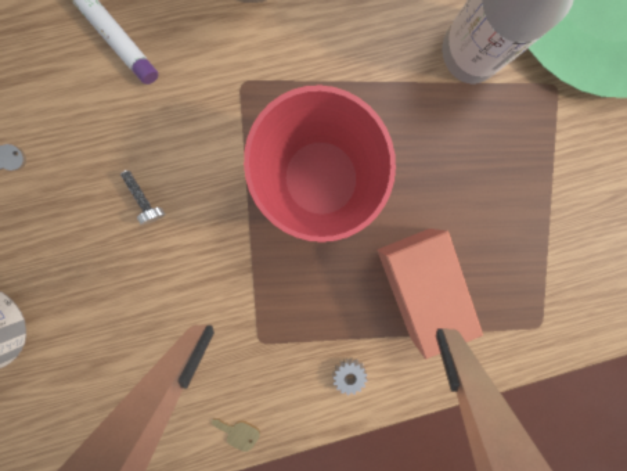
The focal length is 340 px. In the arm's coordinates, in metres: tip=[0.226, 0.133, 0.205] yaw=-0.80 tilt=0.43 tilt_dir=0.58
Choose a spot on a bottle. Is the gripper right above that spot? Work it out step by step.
Bottle: pixel (496, 33)
Spot straight below the gripper: (323, 268)
Error right in the picture ≈ 0.107 m
Error up in the picture ≈ 0.160 m
Picture right, in the arm's axes = (cos(yaw), sin(yaw)) = (cos(-0.80), sin(-0.80)) = (0.697, -0.717)
Picture up, in the arm's axes = (-sin(yaw), cos(yaw)) = (0.717, 0.697)
Move = error right × picture right + error up × picture up = 0.107 × (0.697, -0.717) + 0.160 × (0.717, 0.697) = (0.189, 0.035) m
Goal = tip + move = (0.226, 0.133) + (0.189, 0.035) = (0.415, 0.168) m
Length of the move = √(0.189² + 0.035²) = 0.192 m
Lined up (within 0.02 m)? 0.192 ≥ 0.02, so no
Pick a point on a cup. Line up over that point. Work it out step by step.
Cup: pixel (319, 164)
Spot straight below the gripper: (323, 268)
Error right in the picture ≈ -0.004 m
Error up in the picture ≈ 0.086 m
Picture right, in the arm's axes = (cos(yaw), sin(yaw)) = (cos(-0.80), sin(-0.80)) = (0.697, -0.717)
Picture up, in the arm's axes = (-sin(yaw), cos(yaw)) = (0.717, 0.697)
Move = error right × picture right + error up × picture up = -0.004 × (0.697, -0.717) + 0.086 × (0.717, 0.697) = (0.059, 0.063) m
Goal = tip + move = (0.226, 0.133) + (0.059, 0.063) = (0.285, 0.196) m
Length of the move = √(0.059² + 0.063²) = 0.086 m
Lined up before moving (within 0.02 m)? 0.086 ≥ 0.02, so no
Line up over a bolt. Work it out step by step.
Bolt: pixel (141, 200)
Spot straight below the gripper: (323, 268)
Error right in the picture ≈ -0.139 m
Error up in the picture ≈ 0.055 m
Picture right, in the arm's axes = (cos(yaw), sin(yaw)) = (cos(-0.80), sin(-0.80)) = (0.697, -0.717)
Picture up, in the arm's axes = (-sin(yaw), cos(yaw)) = (0.717, 0.697)
Move = error right × picture right + error up × picture up = -0.139 × (0.697, -0.717) + 0.055 × (0.717, 0.697) = (-0.057, 0.138) m
Goal = tip + move = (0.226, 0.133) + (-0.057, 0.138) = (0.169, 0.271) m
Length of the move = √((-0.057)² + 0.138²) = 0.149 m
Lined up before moving (within 0.02 m)? 0.149 ≥ 0.02, so no
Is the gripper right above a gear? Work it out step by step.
Gear: pixel (349, 383)
Spot straight below the gripper: (323, 268)
Error right in the picture ≈ 0.023 m
Error up in the picture ≈ -0.102 m
Picture right, in the arm's axes = (cos(yaw), sin(yaw)) = (cos(-0.80), sin(-0.80)) = (0.697, -0.717)
Picture up, in the arm's axes = (-sin(yaw), cos(yaw)) = (0.717, 0.697)
Move = error right × picture right + error up × picture up = 0.023 × (0.697, -0.717) + (-0.102) × (0.717, 0.697) = (-0.057, -0.088) m
Goal = tip + move = (0.226, 0.133) + (-0.057, -0.088) = (0.169, 0.045) m
Length of the move = √((-0.057)² + (-0.088)²) = 0.105 m
Lined up (within 0.02 m)? 0.105 ≥ 0.02, so no
